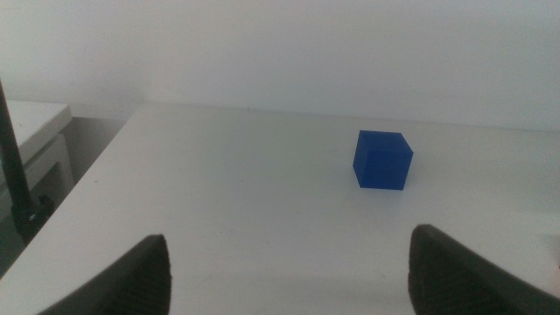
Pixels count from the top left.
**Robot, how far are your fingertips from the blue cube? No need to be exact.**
34 centimeters

